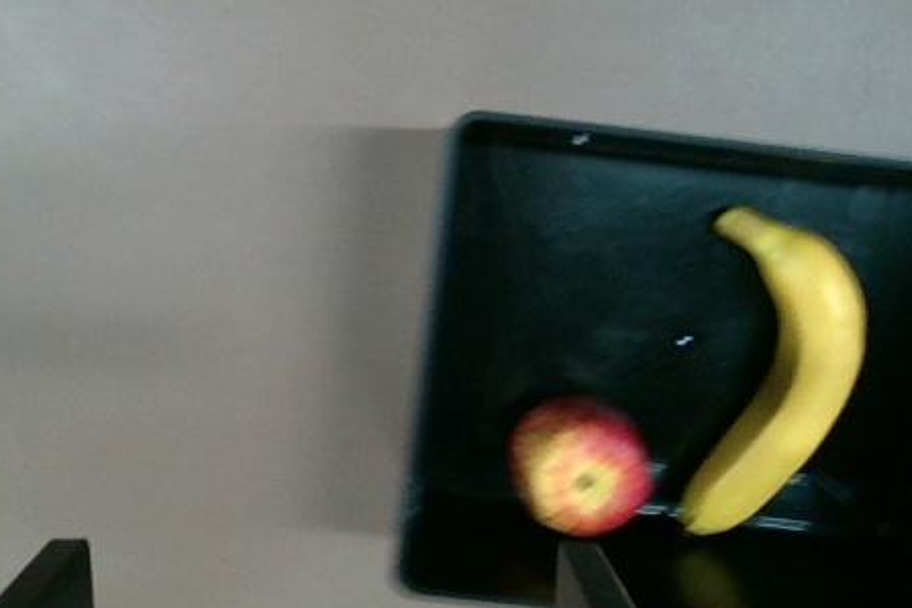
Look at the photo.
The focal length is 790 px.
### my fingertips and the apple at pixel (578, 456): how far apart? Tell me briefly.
roughly 28.0 cm

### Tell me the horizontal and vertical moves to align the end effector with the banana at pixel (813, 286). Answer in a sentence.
The offset is 24.7 cm right and 3.9 cm up.

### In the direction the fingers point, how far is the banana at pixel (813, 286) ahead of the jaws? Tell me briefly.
Around 26.4 cm forward.

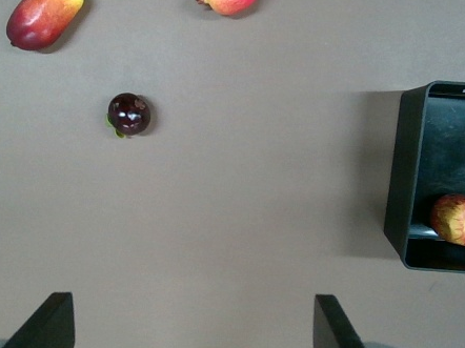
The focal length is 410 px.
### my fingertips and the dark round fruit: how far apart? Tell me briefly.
roughly 44.0 cm

